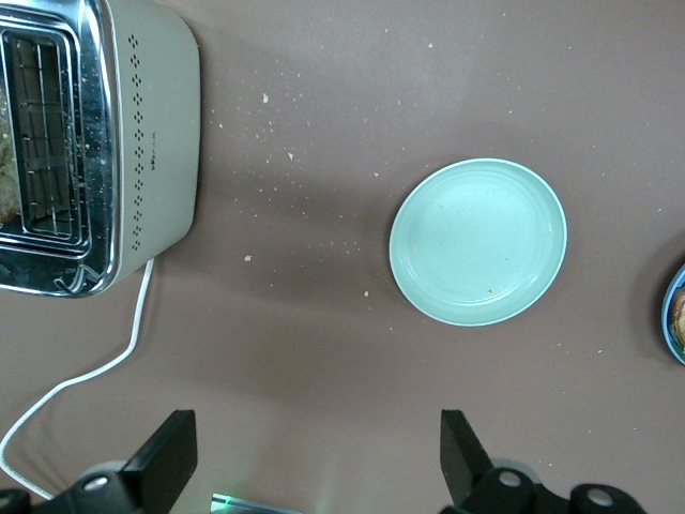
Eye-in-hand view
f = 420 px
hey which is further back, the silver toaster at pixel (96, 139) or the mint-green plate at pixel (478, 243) mint-green plate
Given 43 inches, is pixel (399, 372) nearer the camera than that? yes
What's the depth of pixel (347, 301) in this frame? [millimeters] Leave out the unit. 522
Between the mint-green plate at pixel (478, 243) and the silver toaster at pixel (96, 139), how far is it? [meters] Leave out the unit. 0.390
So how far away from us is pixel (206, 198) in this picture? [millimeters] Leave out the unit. 484
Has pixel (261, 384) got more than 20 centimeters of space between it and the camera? yes
